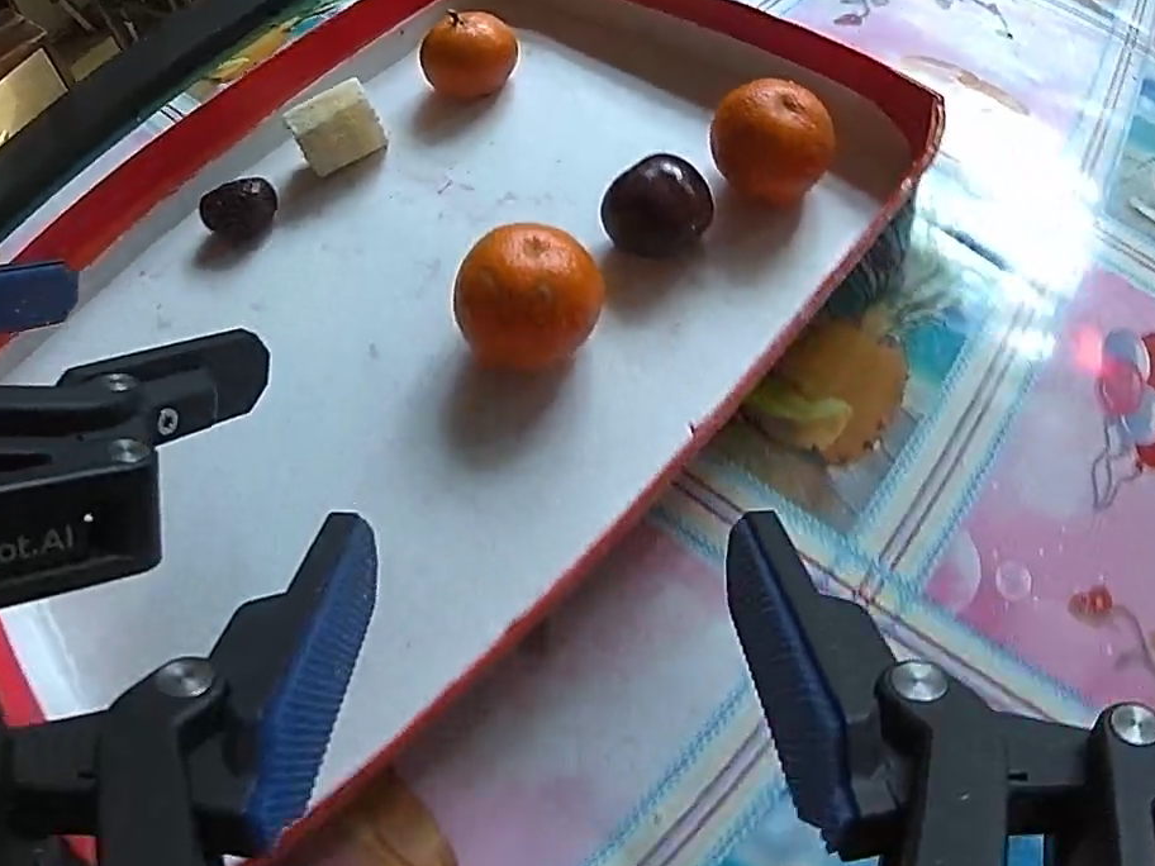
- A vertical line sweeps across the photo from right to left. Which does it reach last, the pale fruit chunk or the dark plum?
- The pale fruit chunk.
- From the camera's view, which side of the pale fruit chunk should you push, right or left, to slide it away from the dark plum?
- Right.
